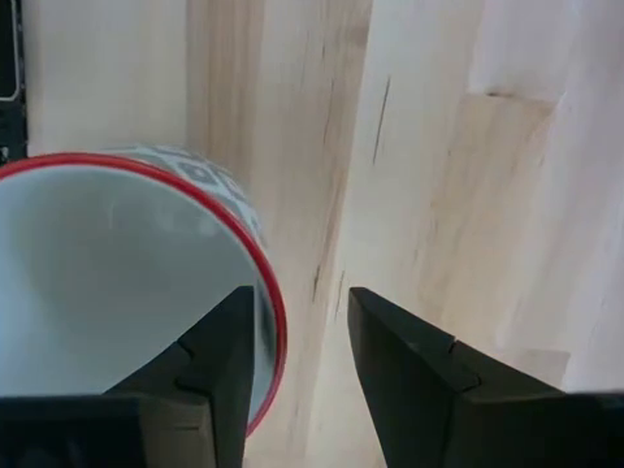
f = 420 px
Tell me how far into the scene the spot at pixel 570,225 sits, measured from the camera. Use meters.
0.212 m

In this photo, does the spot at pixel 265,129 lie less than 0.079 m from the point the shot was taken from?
no

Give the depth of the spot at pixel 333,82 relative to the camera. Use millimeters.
180 mm

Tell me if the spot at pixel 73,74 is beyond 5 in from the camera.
yes

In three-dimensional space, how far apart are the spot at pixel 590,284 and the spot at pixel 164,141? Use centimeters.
21.7 cm

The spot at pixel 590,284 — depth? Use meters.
0.223 m

